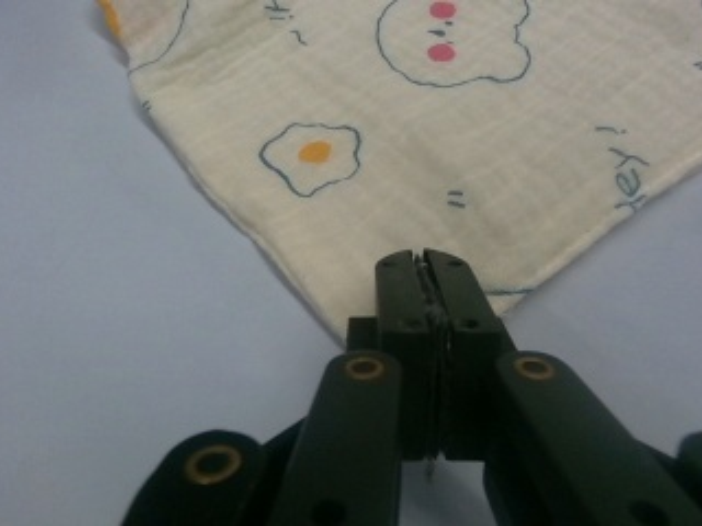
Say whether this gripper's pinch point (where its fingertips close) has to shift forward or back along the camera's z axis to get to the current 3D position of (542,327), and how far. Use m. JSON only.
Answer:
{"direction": "forward", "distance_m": 0.029}

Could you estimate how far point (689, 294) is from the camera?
0.454ft

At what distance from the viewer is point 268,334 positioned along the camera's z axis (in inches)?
6.01

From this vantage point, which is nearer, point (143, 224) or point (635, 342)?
point (635, 342)

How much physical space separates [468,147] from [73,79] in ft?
0.57

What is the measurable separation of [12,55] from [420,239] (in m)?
0.21

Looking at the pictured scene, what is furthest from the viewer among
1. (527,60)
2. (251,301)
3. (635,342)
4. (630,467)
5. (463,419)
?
(527,60)

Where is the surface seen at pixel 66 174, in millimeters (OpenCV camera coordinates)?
(-110, -35, 191)

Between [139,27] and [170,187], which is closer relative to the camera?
[170,187]

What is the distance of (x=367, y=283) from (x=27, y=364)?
0.11 m

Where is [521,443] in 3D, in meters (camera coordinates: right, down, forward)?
(0.022, 0.023, 0.060)

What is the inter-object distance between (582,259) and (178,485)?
0.444 ft

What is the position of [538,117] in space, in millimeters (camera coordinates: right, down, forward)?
(74, -57, 182)

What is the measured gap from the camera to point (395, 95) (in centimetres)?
19.6

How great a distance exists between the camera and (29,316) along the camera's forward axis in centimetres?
16.3

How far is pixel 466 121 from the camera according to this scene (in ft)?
0.61

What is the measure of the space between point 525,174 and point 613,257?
4.2 centimetres

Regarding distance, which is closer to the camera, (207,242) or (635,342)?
(635,342)

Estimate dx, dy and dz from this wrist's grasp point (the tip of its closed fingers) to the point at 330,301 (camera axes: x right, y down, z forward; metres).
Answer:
(-0.021, 0.006, 0.041)

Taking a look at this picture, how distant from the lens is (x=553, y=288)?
0.14 m

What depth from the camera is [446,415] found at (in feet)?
0.25

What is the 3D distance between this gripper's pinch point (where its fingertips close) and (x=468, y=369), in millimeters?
37

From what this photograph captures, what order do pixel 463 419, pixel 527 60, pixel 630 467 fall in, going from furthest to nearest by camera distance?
pixel 527 60 → pixel 463 419 → pixel 630 467

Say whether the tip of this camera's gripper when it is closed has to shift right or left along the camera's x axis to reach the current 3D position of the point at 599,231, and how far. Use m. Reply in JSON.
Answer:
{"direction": "right", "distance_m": 0.066}

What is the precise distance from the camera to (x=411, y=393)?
0.257 feet

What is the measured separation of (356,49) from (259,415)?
0.521 feet

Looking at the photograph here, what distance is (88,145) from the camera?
7.74 inches
